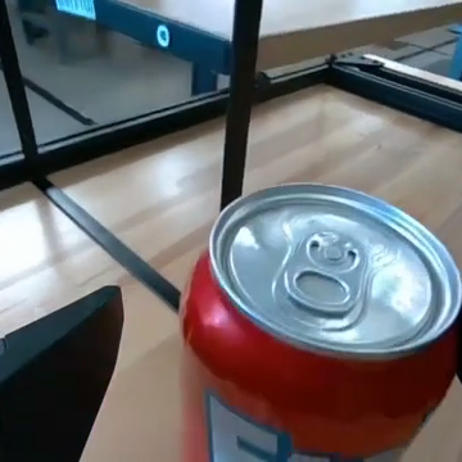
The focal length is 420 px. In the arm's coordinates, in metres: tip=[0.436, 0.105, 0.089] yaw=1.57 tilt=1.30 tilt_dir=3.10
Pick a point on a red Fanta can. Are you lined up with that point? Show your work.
Red Fanta can: at (324, 322)
Where the gripper would land, going straight down: (281, 306)
Error right in the picture ~ 0.002 m
Error up in the picture ~ -0.024 m
Picture right, in the arm's axes = (cos(yaw), sin(yaw)) = (cos(1.57), sin(1.57)) = (0.001, 1.000)
Picture up, in the arm's axes = (-sin(yaw), cos(yaw)) = (-1.000, 0.001)
Move = error right * picture right + error up * picture up = 0.002 * (0.001, 1.000) + (-0.024) * (-1.000, 0.001) = (0.024, 0.002) m
Target = tip + move = (0.436, 0.105) + (0.024, 0.002) = (0.460, 0.107) m
Length of the move = sqrt(0.024**2 + 0.002**2) = 0.024 m
Lined up (within 0.02 m)? 0.024 >= 0.02, so no
